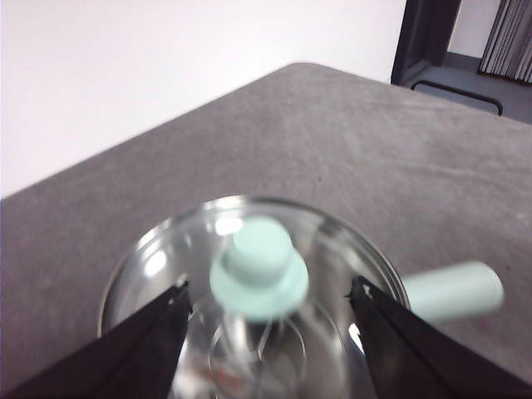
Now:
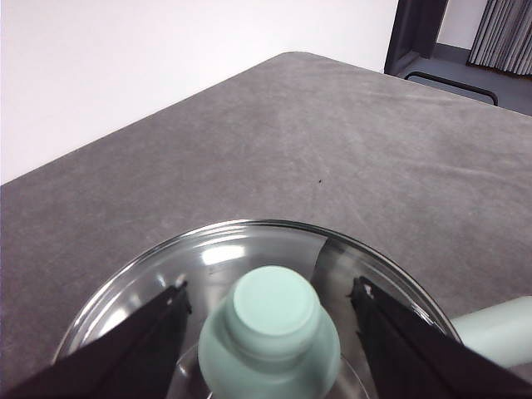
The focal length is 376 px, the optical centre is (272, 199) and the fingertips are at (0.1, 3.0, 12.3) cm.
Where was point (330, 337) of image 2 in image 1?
[299, 270]
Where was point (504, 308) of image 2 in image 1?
[452, 270]
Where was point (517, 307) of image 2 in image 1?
[464, 270]
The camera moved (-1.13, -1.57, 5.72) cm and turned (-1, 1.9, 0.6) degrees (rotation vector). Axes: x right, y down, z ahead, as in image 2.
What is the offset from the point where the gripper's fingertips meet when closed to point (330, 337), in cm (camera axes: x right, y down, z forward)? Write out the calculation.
Match in image 1: (299, 270)
Lens distortion: small
Corrected for the turn = (299, 270) rotated by (1, -1.9, -0.6) degrees = (287, 263)
Shift in y = 263 - 337 = -74 px
Pixels from centre = 263 - 199 = 64 px
Depth = (focal length × move down - pixels from centre × move ahead) / shift = (376 × (-1.57) - 64 × 5.72) / (-74) = (-590.32 - 366.08) / (-74) = -956.4 / (-74) = 12.9 cm
Right of the camera = (x - centre x) × depth / focal length = (330 - 272) × 12.9 / 376 = 2.0 cm
Down from the camera = (y - centre y) × depth / focal length = (337 - 199) × 12.9 / 376 = 4.7 cm
Offset = (right, down, depth) - fingertips = (2.0, 4.7, 12.9) - (0.1, 3.0, 12.3) = (1.9, 1.7, 0.6) cm
If I closed now, would that point be between the fingertips? no
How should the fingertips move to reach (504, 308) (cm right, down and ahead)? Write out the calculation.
Match in image 1: (452, 270)
Lens distortion: small
Corrected for the turn = (452, 270) rotated by (1, -1.9, -0.6) degrees = (437, 260)
Shift in x = 437 - 504 = -67 px
Pixels from centre = 437 - 272 = 165 px
Depth = (focal length × move right - pixels from centre × move ahead) / shift = (376 × (-1.13) - 165 × 5.72) / (-67) = (-424.88 - 943.8) / (-67) = -1368.68 / (-67) = 20.4 cm
Right of the camera = (x - centre x) × depth / focal length = (504 - 272) × 20.4 / 376 = 12.6 cm
Down from the camera = (y - centre y) × depth / focal length = (308 - 199) × 20.4 / 376 = 5.9 cm
Offset = (right, down, depth) - fingertips = (12.6, 5.9, 20.4) - (0.1, 3.0, 12.3) = (12.5, 2.9, 8.1) cm
If I closed now, would that point be between the fingertips? no
